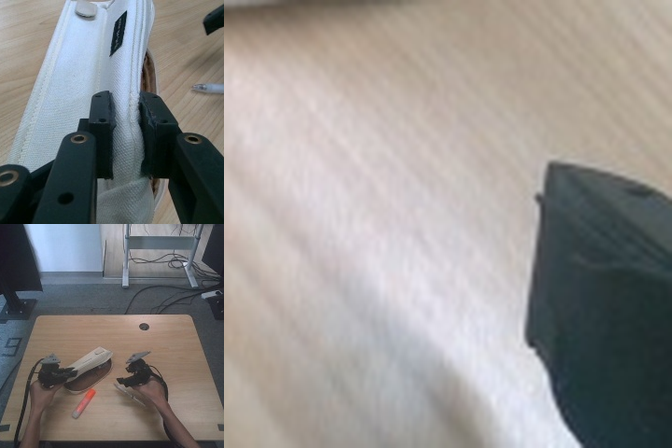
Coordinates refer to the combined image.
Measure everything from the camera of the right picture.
Relative to the camera, the point at (477,385) sits at a depth of 146 mm.
The range from the camera to the point at (345,293) is 148 mm.
Along the camera's viewing axis, the point at (430,345) is 147 mm out.
